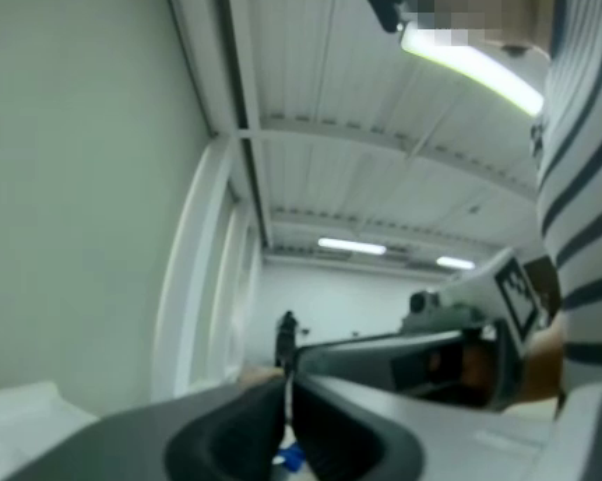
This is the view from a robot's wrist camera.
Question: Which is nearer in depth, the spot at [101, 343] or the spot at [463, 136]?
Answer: the spot at [101, 343]

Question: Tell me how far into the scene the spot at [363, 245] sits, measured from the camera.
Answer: 3.33 m

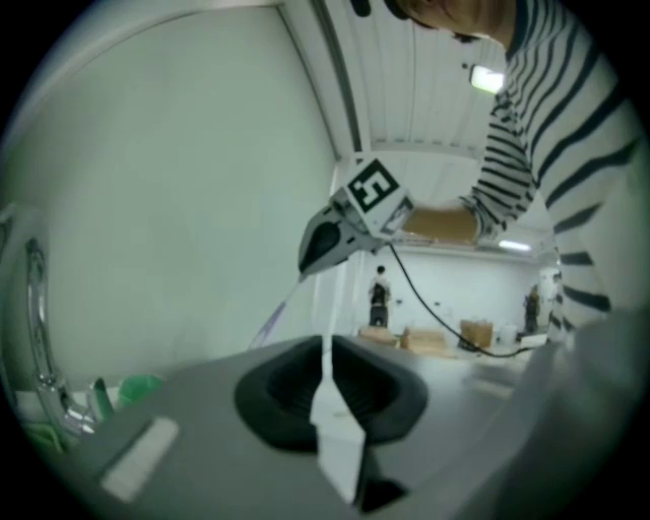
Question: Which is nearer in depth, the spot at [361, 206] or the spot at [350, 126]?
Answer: the spot at [361, 206]

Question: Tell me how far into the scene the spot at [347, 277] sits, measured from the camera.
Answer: 2.18 m

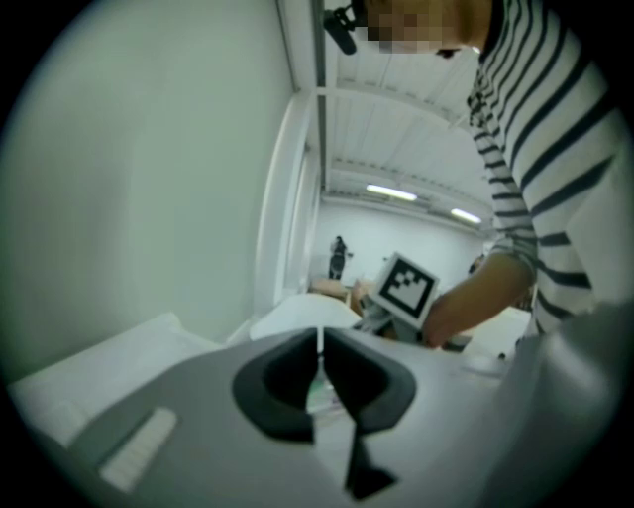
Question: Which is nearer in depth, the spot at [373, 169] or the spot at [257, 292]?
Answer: the spot at [257, 292]

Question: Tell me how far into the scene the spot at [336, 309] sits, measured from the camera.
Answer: 1.16 m

